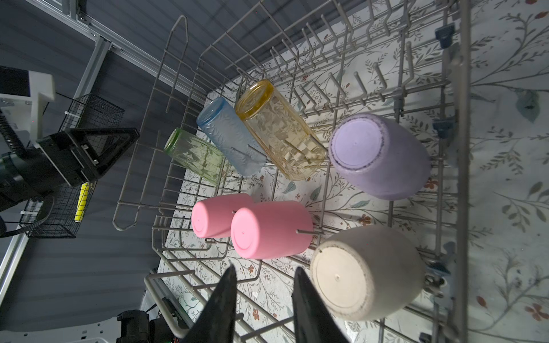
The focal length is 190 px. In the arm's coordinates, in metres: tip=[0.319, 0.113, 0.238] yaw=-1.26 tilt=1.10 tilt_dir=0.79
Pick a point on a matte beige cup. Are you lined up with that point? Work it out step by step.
Matte beige cup: at (368, 273)
Spot straight below the gripper: (337, 274)
Error right in the image ≈ 0.022 m
Error up in the image ≈ 0.001 m
Image right, in the arm's axes = (cos(yaw), sin(yaw)) = (cos(-1.26), sin(-1.26)) = (0.306, -0.952)
Image up, in the arm's axes = (-sin(yaw), cos(yaw)) = (0.952, 0.306)
Move = error right * image right + error up * image up = 0.022 * (0.306, -0.952) + 0.001 * (0.952, 0.306) = (0.008, -0.021) m
Target = tip + move = (0.319, 0.113) + (0.008, -0.021) = (0.327, 0.092) m
Distance to move = sqrt(0.008^2 + (-0.021)^2) = 0.022 m
Lined up (within 0.02 m)? 0.022 >= 0.02, so no
